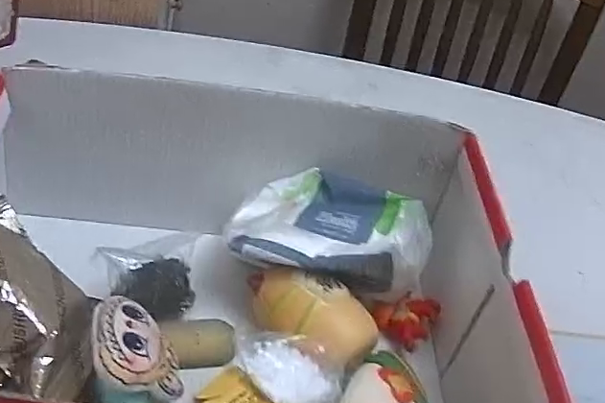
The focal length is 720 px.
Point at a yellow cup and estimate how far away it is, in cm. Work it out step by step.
Location: (311, 315)
Endpoints: (255, 281), (374, 347)
Apparent span = √((374 − 255)² + (347 − 281)²) = 136 px
True span ≈ 7.6 cm
Distance from the camera = focal length × true span / apparent span = 720 × 7.6 / 136 = 40.2 cm
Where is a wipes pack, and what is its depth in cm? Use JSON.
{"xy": [325, 228], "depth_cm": 39.2}
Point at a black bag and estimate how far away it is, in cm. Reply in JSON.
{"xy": [159, 281], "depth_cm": 39.4}
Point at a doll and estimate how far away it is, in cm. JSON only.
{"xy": [135, 353], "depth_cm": 33.4}
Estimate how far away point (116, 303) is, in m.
0.351
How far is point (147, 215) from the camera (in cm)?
45.9
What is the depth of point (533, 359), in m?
0.302
